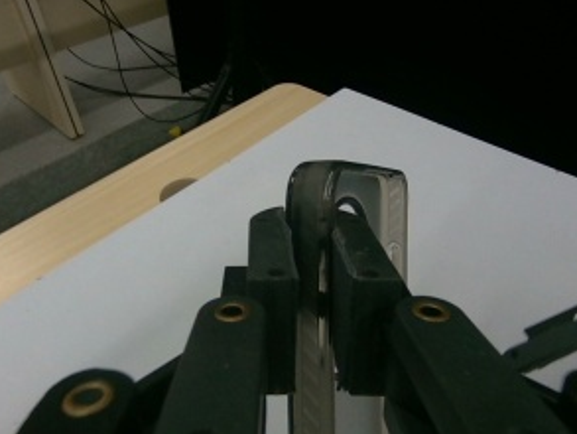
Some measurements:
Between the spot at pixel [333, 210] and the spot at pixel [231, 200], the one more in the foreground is the spot at pixel [333, 210].
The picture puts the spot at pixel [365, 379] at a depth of 8.1 centimetres.
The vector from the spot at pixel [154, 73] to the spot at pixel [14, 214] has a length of 96.6 centimetres.
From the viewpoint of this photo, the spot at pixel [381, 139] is 45.7 centimetres away.
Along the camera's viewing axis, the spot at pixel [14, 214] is 133.6 centimetres out.
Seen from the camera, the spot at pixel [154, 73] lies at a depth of 198.9 centimetres.
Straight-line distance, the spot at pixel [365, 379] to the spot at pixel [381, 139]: 40.2 centimetres.
